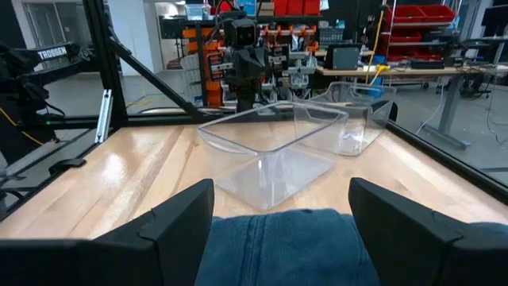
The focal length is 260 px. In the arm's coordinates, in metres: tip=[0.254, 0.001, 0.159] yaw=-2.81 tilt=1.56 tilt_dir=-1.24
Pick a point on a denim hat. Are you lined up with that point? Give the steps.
Denim hat: at (277, 246)
Spot straight below the gripper: below the image
Offset right in the image ~ 0.003 m
Offset up in the image ~ 0.054 m
Image right, in the arm's axes = (cos(yaw), sin(yaw)) = (cos(-2.81), sin(-2.81)) = (-0.946, -0.326)
Image up, in the arm's axes = (-sin(yaw), cos(yaw)) = (0.326, -0.946)
Move = offset right * image right + offset up * image up = 0.003 * (-0.946, -0.326) + 0.054 * (0.326, -0.946) = (0.015, -0.052) m
Goal = tip + move = (0.254, 0.001) + (0.015, -0.052) = (0.269, -0.051) m
Length of the move = sqrt(0.015**2 + (-0.052)**2) = 0.054 m
Lined up (within 0.02 m)? 0.054 >= 0.02, so no
